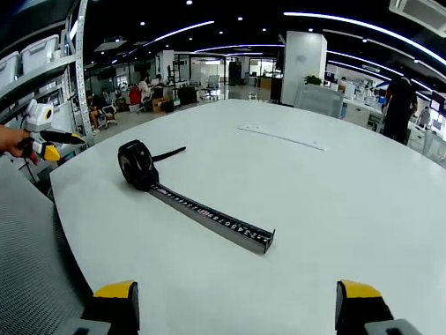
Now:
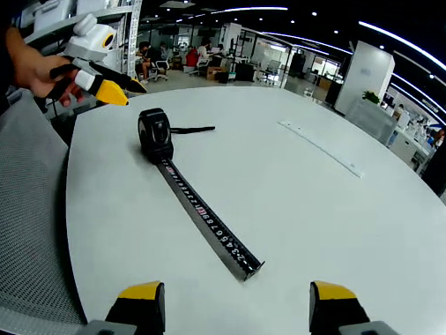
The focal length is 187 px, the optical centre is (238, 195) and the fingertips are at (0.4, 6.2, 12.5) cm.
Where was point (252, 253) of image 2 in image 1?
[261, 228]
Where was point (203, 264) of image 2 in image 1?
[220, 256]
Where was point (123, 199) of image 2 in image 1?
[128, 227]
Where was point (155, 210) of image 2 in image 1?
[162, 226]
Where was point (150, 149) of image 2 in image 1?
[136, 179]
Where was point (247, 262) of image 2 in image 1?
[261, 236]
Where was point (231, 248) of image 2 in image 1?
[242, 231]
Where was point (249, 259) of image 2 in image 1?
[261, 234]
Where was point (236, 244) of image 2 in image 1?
[245, 227]
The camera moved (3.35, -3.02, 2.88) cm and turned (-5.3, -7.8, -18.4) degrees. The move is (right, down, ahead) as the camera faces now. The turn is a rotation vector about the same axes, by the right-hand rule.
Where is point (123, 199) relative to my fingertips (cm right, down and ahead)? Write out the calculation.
Same point in image 1: (128, 227)
Lens distortion: large, but it mostly cancels out here
With the camera's turn undone = (128, 227) rotated by (5.3, 7.8, 18.4) degrees = (158, 178)
Disparity in x = 158 - 123 = 35 px
Pixels from centre = 158 - 238 = -80 px
Depth = (focal length * move right - pixels from centre * move ahead) / disparity = (187 * 3.35 - (-80) * 2.88) / 35 = (626.45 - (-230.4)) / 35 = 856.85 / 35 = 24.5 cm
Right of the camera: about -17.4 cm
Down from the camera: about 0.6 cm
From the fingertips = (right, down, depth) - fingertips = (-17.4, 0.6, 24.5) - (0.4, 6.2, 12.5) = (-17.8, -5.6, 12.0) cm
If I closed now, would that point be between the fingertips? no
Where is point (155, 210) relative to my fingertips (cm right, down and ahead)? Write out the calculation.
Same point in image 1: (162, 226)
Lens distortion: small
With the camera's turn undone = (162, 226) rotated by (5.3, 7.8, 18.4) degrees = (187, 187)
Disparity in x = 187 - 155 = 32 px
Pixels from centre = 187 - 238 = -51 px
Depth = (focal length * move right - pixels from centre * move ahead) / disparity = (187 * 3.35 - (-51) * 2.88) / 32 = (626.45 - (-146.88)) / 32 = 773.33 / 32 = 24.2 cm
Right of the camera: about -11.6 cm
Down from the camera: about 2.0 cm
From the fingertips = (right, down, depth) - fingertips = (-11.6, 2.0, 24.2) - (0.4, 6.2, 12.5) = (-12.0, -4.2, 11.7) cm
If I closed now, would that point be between the fingertips? no
